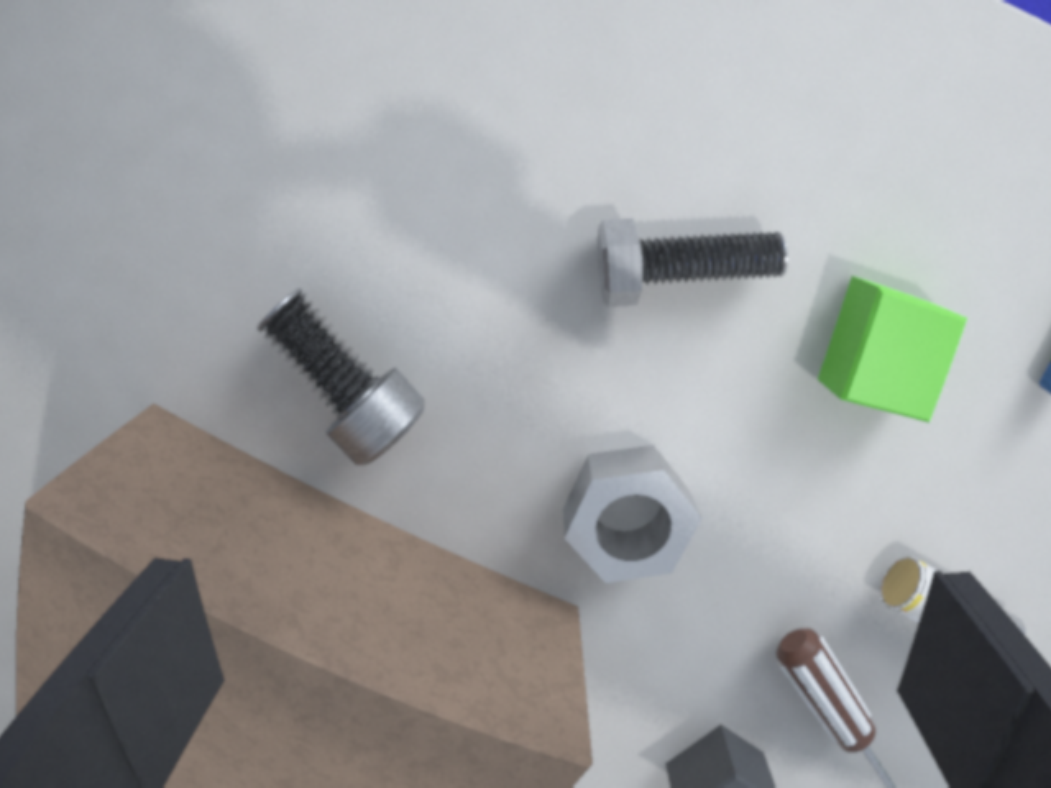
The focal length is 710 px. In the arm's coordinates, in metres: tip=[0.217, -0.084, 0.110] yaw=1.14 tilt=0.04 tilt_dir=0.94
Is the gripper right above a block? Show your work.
Block: pixel (890, 350)
Where the gripper would land: (550, 406)
Offset right in the image ≈ 0.086 m
Offset up in the image ≈ 0.023 m
Image right, in the arm's axes = (cos(yaw), sin(yaw)) = (cos(1.14), sin(1.14)) = (0.418, 0.909)
Image up, in the arm's axes = (-sin(yaw), cos(yaw)) = (-0.909, 0.418)
Move = offset right * image right + offset up * image up = 0.086 * (0.418, 0.909) + 0.023 * (-0.909, 0.418) = (0.015, 0.088) m
New position = tip + move = (0.217, -0.084) + (0.015, 0.088) = (0.232, 0.004) m
Distance to move = sqrt(0.015^2 + 0.088^2) = 0.089 m
Lined up (within 0.02 m)? 0.089 >= 0.02, so no
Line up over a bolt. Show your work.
Bolt: pixel (352, 391)
Where the gripper would land: (550, 406)
Offset right in the image ≈ -0.049 m
Offset up in the image ≈ 0.011 m
Image right, in the arm's axes = (cos(yaw), sin(yaw)) = (cos(1.14), sin(1.14)) = (0.418, 0.909)
Image up, in the arm's axes = (-sin(yaw), cos(yaw)) = (-0.909, 0.418)
Move = offset right * image right + offset up * image up = -0.049 * (0.418, 0.909) + 0.011 * (-0.909, 0.418) = (-0.030, -0.040) m
New position = tip + move = (0.217, -0.084) + (-0.030, -0.040) = (0.187, -0.124) m
Distance to move = sqrt((-0.030)^2 + (-0.040)^2) = 0.050 m
Already lined up (within 0.02 m)? 0.050 >= 0.02, so no
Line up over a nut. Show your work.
Nut: pixel (641, 542)
Where the gripper would land: (550, 406)
Offset right in the image ≈ 0.026 m
Offset up in the image ≈ -0.038 m
Image right, in the arm's axes = (cos(yaw), sin(yaw)) = (cos(1.14), sin(1.14)) = (0.418, 0.909)
Image up, in the arm's axes = (-sin(yaw), cos(yaw)) = (-0.909, 0.418)
Move = offset right * image right + offset up * image up = 0.026 * (0.418, 0.909) + (-0.038) * (-0.909, 0.418) = (0.045, 0.008) m
New position = tip + move = (0.217, -0.084) + (0.045, 0.008) = (0.262, -0.076) m
Distance to move = sqrt(0.045^2 + 0.008^2) = 0.046 m
Already lined up (within 0.02 m)? 0.046 >= 0.02, so no
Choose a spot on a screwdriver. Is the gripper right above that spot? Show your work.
Screwdriver: pixel (830, 695)
Where the gripper would land: (550, 406)
Offset right in the image ≈ 0.093 m
Offset up in the image ≈ -0.096 m
Image right, in the arm's axes = (cos(yaw), sin(yaw)) = (cos(1.14), sin(1.14)) = (0.418, 0.909)
Image up, in the arm's axes = (-sin(yaw), cos(yaw)) = (-0.909, 0.418)
Move = offset right * image right + offset up * image up = 0.093 * (0.418, 0.909) + (-0.096) * (-0.909, 0.418) = (0.126, 0.044) m
New position = tip + move = (0.217, -0.084) + (0.126, 0.044) = (0.343, -0.040) m
Distance to move = sqrt(0.126^2 + 0.044^2) = 0.133 m
Lined up (within 0.02 m)? 0.133 >= 0.02, so no
